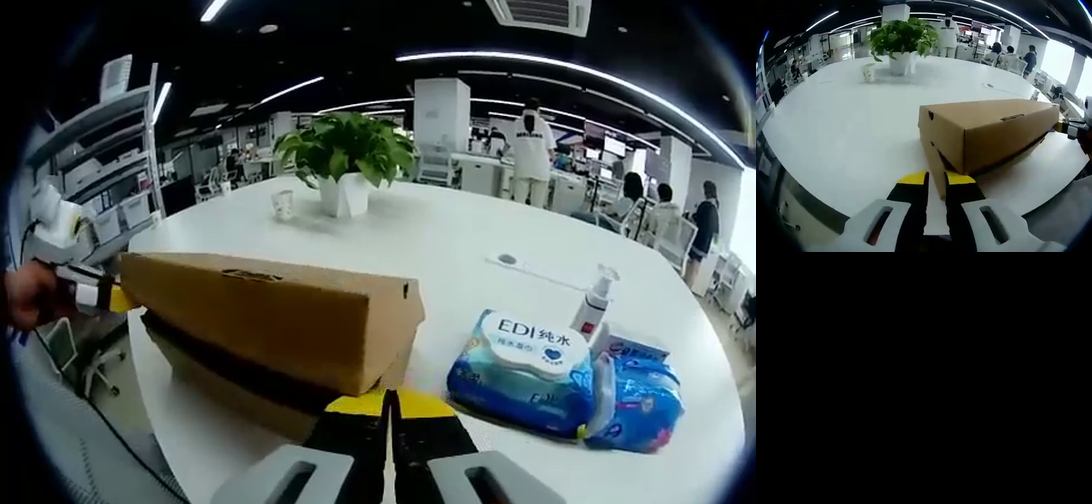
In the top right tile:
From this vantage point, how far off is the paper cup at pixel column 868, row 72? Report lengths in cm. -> I'd estimate 48cm.
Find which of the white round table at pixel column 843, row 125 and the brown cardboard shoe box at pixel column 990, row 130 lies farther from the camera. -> That would be the white round table.
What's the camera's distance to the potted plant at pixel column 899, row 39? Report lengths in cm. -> 41cm from the camera.
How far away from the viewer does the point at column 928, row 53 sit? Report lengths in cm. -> About 51cm from the camera.
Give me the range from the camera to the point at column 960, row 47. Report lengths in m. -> Depth: 2.53m.
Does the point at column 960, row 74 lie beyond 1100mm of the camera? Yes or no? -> no
